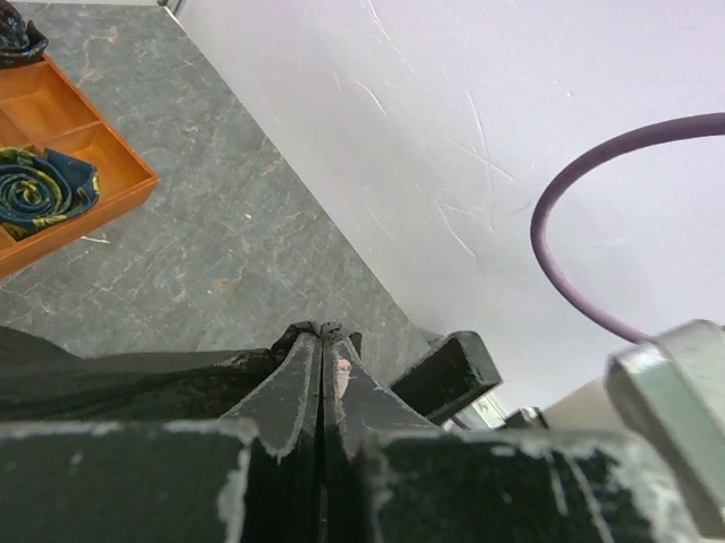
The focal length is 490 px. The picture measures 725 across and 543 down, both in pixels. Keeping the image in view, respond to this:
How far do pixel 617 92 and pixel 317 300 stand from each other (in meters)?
0.44

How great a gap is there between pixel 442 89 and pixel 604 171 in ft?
0.75

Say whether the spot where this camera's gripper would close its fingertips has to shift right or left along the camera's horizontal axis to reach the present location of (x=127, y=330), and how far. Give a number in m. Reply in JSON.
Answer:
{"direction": "left", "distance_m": 0.224}

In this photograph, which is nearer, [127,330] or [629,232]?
[127,330]

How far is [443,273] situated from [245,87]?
44.5cm

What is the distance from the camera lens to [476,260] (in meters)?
0.74

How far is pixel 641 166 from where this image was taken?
1.965 feet

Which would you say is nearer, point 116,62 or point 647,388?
point 647,388

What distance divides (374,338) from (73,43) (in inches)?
22.18

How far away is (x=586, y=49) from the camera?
579 mm

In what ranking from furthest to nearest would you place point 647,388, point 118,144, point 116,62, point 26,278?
point 116,62 > point 118,144 > point 26,278 > point 647,388

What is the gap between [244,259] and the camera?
2.040ft

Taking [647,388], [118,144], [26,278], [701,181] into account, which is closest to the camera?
[647,388]

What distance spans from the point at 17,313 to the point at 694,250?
0.73 metres

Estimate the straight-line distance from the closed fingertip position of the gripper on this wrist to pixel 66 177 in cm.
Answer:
42.1

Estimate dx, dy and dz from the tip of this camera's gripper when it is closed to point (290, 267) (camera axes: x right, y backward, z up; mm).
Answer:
(-88, -522, 24)

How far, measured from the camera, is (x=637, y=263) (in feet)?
2.11

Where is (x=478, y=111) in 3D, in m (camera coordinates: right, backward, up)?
(0.152, -0.657, 0.211)

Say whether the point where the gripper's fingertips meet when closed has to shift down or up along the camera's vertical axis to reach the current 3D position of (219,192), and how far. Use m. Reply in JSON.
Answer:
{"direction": "up", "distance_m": 0.125}

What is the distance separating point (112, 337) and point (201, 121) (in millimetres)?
362

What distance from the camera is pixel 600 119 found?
1.968 ft

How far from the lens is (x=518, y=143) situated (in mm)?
651

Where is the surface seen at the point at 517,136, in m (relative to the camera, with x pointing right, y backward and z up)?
(0.199, -0.648, 0.175)

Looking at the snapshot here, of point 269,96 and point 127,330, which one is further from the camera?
point 269,96

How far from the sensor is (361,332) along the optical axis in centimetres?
70.6

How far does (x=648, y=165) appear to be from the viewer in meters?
0.60

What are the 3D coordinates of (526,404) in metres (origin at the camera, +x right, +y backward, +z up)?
(0.258, -0.795, -0.212)
